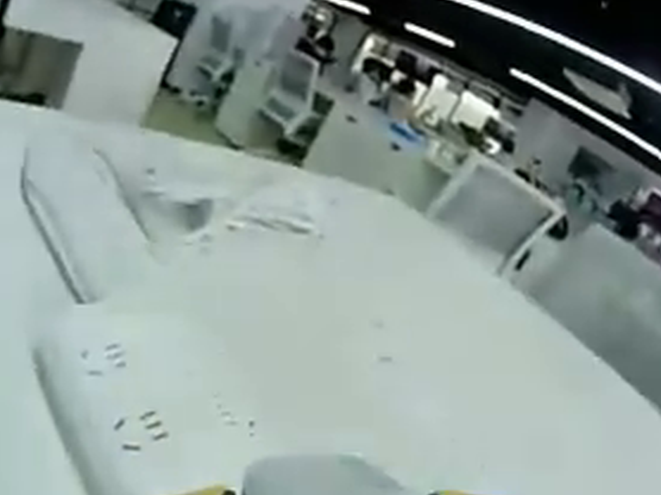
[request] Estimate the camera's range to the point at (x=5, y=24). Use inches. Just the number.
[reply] 59.1
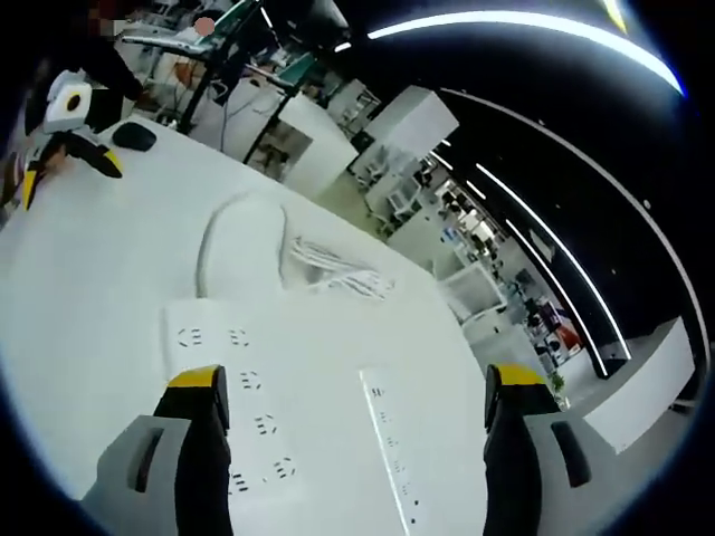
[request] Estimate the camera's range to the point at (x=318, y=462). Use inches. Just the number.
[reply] 7.6
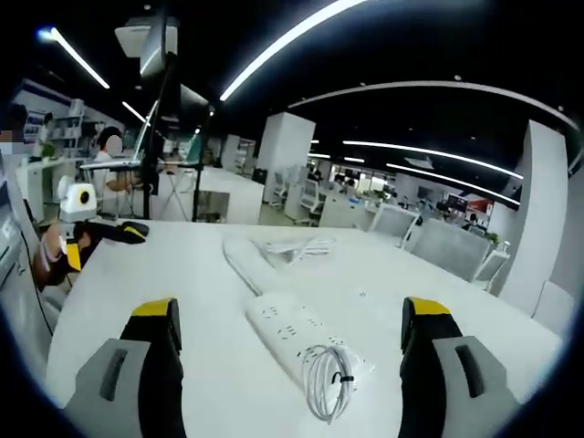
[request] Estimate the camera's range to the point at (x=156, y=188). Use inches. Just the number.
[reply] 63.7
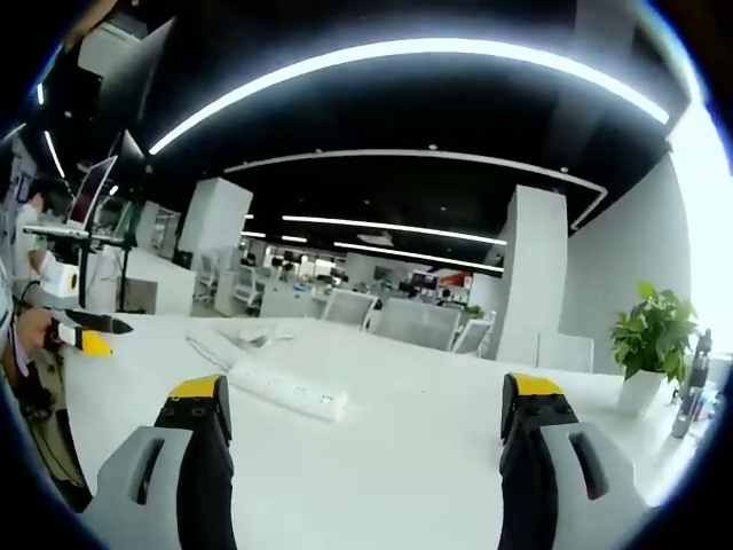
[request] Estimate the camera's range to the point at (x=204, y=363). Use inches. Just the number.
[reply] 15.2
